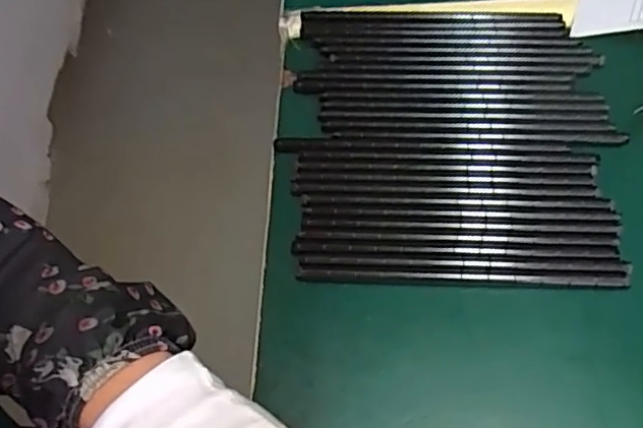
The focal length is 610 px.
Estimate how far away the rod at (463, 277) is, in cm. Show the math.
Opposite edges: (296, 277), (630, 279)
True size ≈ 17.7 cm
Size in the image = √((630 - 296)² + (279 - 277)²) = 334 px
Distance from the camera = focal length × true size / size in the image = 610 × 17.7 / 334 = 32.3 cm
